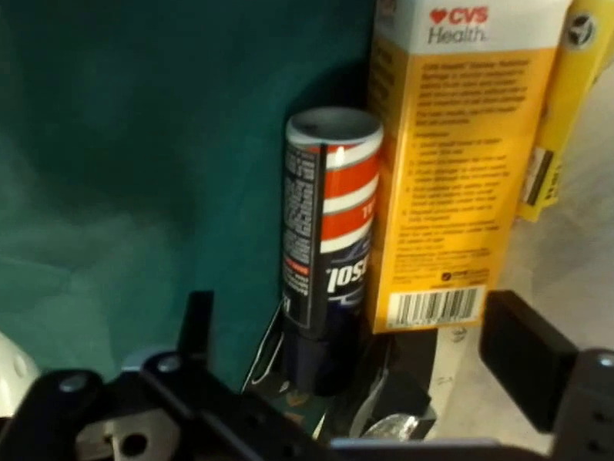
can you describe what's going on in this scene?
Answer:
a black gripper is reaching toward a cluster of items, with its two jaws open at the bottom of the view. between them are an upside-down striped can and a tall yellow-orange cvs health box, with another yellow package at the right edge. the background is green on the left and pale grey on the right.
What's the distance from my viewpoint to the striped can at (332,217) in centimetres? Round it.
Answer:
About 21 cm.
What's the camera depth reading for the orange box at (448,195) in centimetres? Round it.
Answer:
That's 22 cm.
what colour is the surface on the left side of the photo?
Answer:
it's a dark teal green.
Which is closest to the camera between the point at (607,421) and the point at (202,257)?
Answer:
The point at (607,421) is closer.
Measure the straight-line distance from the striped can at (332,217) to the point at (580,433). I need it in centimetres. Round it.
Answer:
Looks like 13 cm.
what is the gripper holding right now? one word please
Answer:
nothing
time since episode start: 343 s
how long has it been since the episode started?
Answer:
343 seconds
